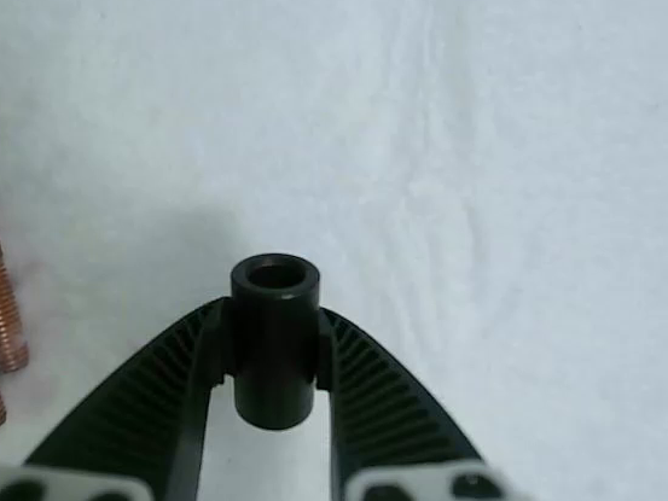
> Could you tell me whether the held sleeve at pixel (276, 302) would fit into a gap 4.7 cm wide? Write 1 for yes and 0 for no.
1
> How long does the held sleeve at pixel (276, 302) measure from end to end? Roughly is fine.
4 cm.
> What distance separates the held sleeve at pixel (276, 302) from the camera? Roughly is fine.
12 cm.
